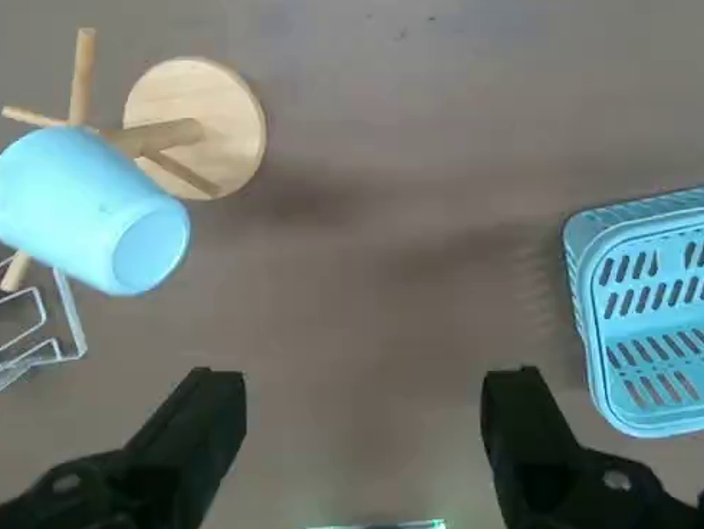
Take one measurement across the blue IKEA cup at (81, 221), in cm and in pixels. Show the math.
Actual size ≈ 6.7 cm
Opposite edges: (59, 267), (117, 151)
Size in pixels = √((117 - 59)² + (267 - 151)²) = 130 px
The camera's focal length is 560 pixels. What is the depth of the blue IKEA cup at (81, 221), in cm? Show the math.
Depth = focal length · actual size / size in pixels = 560 · 6.7 / 130 = 28.9 cm
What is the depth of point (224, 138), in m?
0.580
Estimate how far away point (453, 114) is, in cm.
58.3
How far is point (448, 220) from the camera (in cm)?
60.9
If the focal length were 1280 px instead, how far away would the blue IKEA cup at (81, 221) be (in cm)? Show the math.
Depth = focal length · actual size / size in pixels = 1280 · 6.7 / 130 = 66.0 cm
